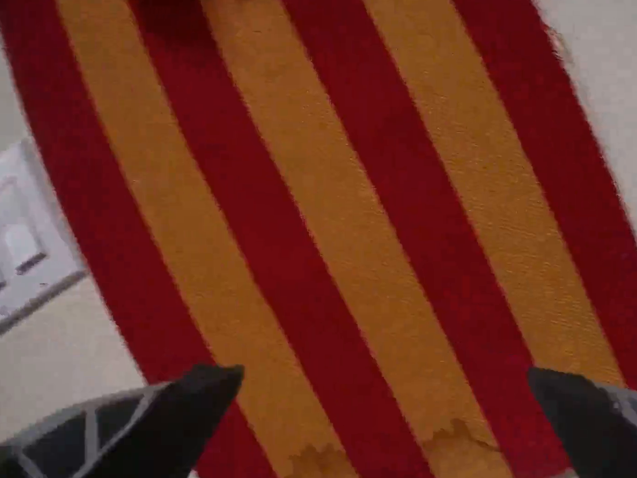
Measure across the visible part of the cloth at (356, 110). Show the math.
True span ≈ 33.6 cm
Endpoints: (79, 244), (541, 22)
Span in pixels = √((541 − 79)² + (244 − 22)²) = 513 px
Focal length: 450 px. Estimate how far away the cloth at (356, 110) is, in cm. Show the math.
Depth = focal length × true span ÷ span in pixels = 450 × 33.6 ÷ 513 = 29.5 cm
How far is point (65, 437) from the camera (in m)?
0.069
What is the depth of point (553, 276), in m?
0.295
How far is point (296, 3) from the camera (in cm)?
27.7
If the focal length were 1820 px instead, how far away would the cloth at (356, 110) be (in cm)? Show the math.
Depth = focal length × true span ÷ span in pixels = 1820 × 33.6 ÷ 513 = 119.2 cm
